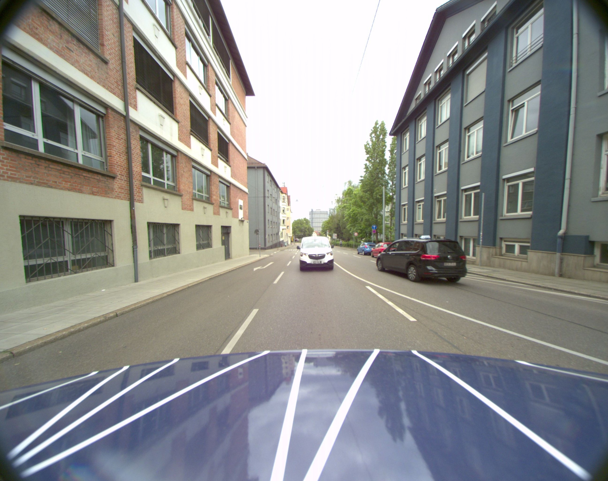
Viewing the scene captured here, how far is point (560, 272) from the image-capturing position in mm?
8609

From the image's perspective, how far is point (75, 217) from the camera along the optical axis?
6.00 metres

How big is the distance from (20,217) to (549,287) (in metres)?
15.5

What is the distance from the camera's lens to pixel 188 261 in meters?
11.7

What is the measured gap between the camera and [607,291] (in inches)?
268

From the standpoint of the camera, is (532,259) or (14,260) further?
(532,259)

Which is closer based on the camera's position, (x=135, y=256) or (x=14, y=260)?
(x=14, y=260)

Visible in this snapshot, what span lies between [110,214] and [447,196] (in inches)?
747

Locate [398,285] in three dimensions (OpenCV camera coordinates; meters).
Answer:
(3.40, 1.56, 7.74)

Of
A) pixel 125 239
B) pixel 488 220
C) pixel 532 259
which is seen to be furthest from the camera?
pixel 488 220

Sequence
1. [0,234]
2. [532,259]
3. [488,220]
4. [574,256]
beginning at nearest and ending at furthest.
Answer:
[0,234] < [574,256] < [532,259] < [488,220]

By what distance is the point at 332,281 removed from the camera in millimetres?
8592

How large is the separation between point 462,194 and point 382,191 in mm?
20064

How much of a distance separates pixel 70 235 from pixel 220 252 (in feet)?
33.5

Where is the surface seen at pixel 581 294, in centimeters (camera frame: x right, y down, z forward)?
(853, 160, 660)

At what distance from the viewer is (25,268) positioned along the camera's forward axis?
200 inches

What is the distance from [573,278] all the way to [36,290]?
55.9 feet

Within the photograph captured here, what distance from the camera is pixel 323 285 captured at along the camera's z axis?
7.86m

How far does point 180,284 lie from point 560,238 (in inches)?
605

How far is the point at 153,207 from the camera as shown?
358 inches

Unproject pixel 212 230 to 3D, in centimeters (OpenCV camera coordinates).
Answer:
(-646, -84, 1487)

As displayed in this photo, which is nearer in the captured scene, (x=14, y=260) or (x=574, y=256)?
(x=14, y=260)

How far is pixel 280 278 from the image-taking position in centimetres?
990
